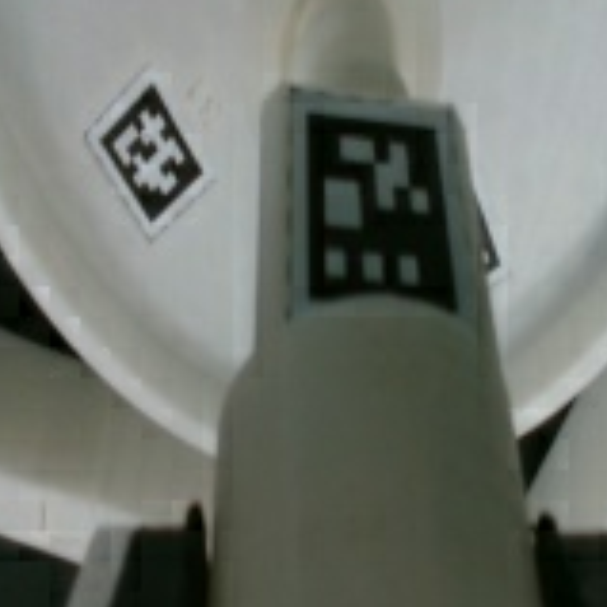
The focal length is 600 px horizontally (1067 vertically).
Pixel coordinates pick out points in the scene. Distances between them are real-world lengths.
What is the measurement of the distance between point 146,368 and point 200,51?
0.064 metres

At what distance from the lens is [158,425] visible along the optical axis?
0.679ft

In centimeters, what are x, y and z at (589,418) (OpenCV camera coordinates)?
(9.5, 2.1, 19.7)

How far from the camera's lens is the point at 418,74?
0.109 meters

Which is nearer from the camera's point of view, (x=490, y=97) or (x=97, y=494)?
(x=490, y=97)

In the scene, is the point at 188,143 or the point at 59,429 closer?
the point at 188,143

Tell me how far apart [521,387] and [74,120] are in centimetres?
13.9

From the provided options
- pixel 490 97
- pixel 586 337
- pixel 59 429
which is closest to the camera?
pixel 490 97

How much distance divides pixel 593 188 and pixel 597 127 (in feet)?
0.040

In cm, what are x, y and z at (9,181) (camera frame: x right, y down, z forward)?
(-7.8, -1.8, 16.3)

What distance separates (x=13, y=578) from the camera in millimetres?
268

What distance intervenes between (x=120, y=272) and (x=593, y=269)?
0.462ft

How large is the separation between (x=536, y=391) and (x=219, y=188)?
0.103m

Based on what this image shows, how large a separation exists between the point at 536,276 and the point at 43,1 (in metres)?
0.142

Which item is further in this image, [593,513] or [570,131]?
[593,513]

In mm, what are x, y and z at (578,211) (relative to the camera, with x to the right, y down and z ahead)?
(78, -15, 168)

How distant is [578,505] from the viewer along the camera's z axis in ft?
0.660

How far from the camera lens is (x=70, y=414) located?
20.2 centimetres

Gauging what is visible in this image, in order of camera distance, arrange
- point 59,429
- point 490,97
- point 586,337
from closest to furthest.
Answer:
1. point 490,97
2. point 586,337
3. point 59,429

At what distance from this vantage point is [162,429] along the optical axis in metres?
0.207

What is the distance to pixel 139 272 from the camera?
18.6cm

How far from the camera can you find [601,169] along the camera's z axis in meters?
0.161

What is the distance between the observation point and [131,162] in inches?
6.71
